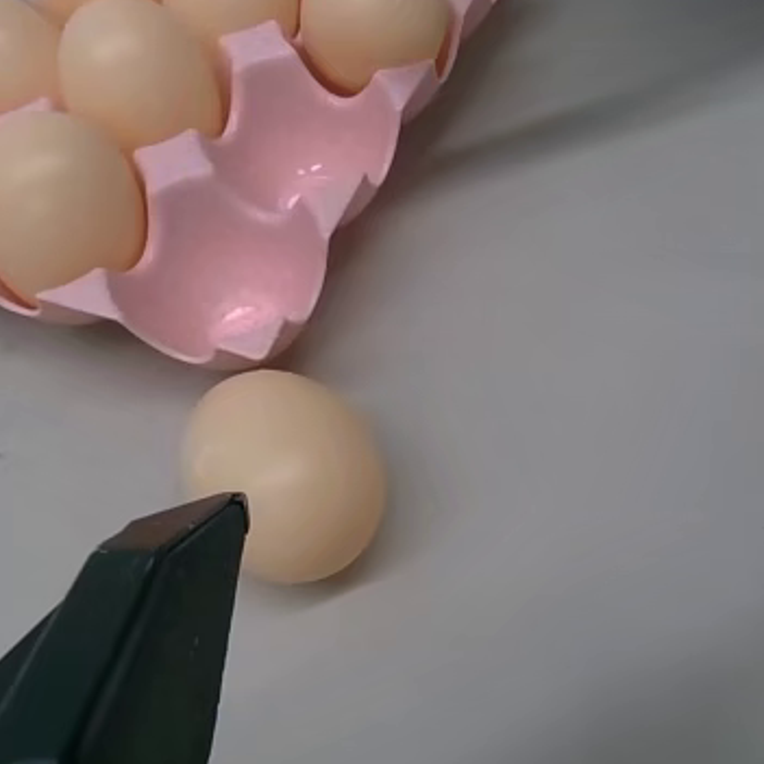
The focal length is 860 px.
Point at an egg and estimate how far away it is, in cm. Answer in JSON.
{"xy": [273, 438], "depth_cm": 16.0}
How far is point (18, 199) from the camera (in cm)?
18.8
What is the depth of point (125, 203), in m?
0.20
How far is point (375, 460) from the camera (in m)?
0.17
